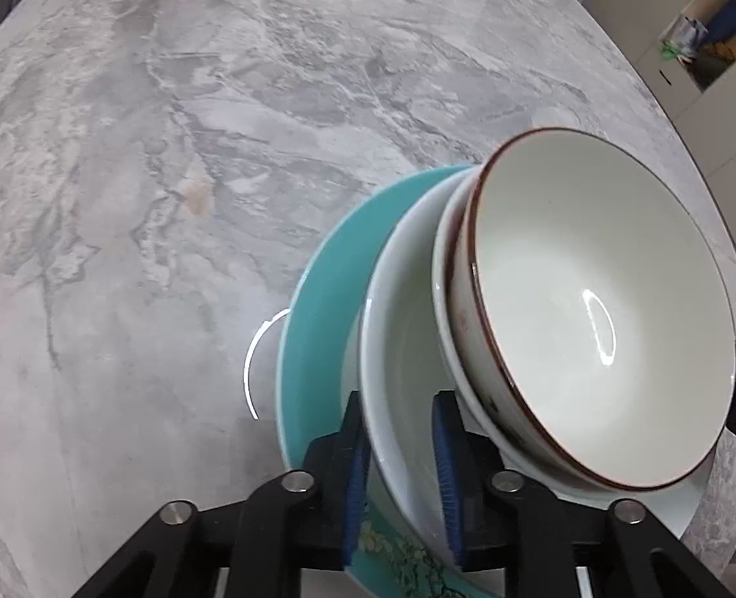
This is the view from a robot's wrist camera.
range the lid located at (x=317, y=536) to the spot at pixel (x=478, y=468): not in view
teal plate position in the image: (x=316, y=334)
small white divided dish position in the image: small white divided dish not visible
the brown-rimmed bowl located at (x=596, y=309) range from camera: 0.136 metres
